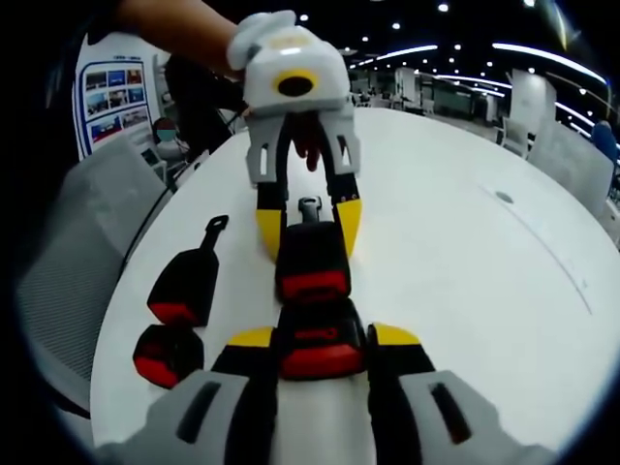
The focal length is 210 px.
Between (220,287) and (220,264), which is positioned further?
(220,264)

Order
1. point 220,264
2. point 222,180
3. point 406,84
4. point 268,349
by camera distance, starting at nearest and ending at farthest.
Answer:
point 268,349
point 220,264
point 222,180
point 406,84

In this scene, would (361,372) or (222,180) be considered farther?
(222,180)

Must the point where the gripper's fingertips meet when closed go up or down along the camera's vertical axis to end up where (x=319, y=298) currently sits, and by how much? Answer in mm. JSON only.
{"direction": "up", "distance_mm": 24}

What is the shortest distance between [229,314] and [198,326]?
0.029 metres

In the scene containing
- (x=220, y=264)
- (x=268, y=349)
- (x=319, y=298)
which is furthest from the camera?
(x=220, y=264)

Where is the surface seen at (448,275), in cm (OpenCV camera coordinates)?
(11.2, 3.3, 14.7)

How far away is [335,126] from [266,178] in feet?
0.225

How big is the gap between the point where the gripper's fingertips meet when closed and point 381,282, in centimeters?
6.0

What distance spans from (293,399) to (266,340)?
0.047 m

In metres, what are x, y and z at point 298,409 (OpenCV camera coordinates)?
(-0.010, 0.098, 0.086)

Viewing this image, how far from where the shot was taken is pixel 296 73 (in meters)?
0.093

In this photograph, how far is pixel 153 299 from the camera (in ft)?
0.370

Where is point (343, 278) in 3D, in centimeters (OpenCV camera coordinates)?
(1.6, 2.5, 12.3)

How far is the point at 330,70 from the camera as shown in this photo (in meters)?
0.094

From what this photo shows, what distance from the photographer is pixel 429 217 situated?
0.211 m

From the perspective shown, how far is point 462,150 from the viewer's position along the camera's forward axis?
17.30 inches

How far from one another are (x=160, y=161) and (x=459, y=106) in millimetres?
6204

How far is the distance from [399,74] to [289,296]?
618.5 cm

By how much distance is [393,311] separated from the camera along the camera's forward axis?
0.432 feet

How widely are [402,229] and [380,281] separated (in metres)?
0.075

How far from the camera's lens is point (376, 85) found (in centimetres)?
448.2

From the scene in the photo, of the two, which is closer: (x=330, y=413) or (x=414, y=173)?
(x=330, y=413)

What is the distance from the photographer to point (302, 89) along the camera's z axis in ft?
0.338

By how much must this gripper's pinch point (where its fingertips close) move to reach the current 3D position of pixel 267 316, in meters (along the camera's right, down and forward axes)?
(-0.040, -0.005, 0.012)

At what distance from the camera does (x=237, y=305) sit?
0.146m

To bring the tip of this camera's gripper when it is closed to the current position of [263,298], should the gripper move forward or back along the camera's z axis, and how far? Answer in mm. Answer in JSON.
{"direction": "forward", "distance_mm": 25}
